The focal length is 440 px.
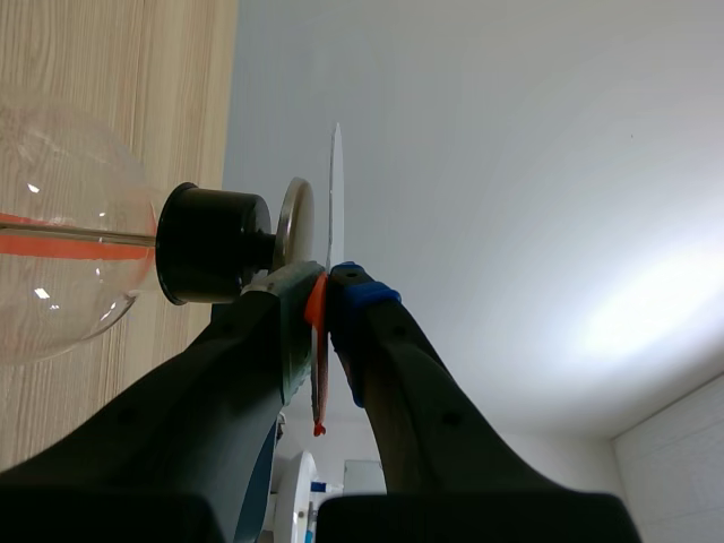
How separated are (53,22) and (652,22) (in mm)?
1015

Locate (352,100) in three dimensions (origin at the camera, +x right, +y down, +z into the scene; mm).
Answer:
(-37, -382, 1002)

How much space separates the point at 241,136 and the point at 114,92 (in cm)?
82.0

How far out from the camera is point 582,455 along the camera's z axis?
2593mm

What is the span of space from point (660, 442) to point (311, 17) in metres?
2.572

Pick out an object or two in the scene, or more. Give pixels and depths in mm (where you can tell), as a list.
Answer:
- thin white disc [336, 187]
- orange-red strip [318, 373]
- glass flask [62, 255]
- black stopper [212, 243]: 128 mm

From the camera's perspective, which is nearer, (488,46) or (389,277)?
(488,46)

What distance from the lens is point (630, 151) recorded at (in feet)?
3.557

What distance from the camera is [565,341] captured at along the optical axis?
180.4cm

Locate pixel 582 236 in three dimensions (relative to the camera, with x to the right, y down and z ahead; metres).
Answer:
(0.644, -0.096, 1.331)

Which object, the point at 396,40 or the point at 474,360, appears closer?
the point at 396,40

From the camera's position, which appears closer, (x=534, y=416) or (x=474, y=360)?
(x=474, y=360)

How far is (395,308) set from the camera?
0.100 meters

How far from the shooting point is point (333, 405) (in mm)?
2504

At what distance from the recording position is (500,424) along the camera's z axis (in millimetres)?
2551

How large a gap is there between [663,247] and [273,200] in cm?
118.8

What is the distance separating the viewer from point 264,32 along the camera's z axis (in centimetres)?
87.8

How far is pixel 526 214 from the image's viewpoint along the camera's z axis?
1267 millimetres
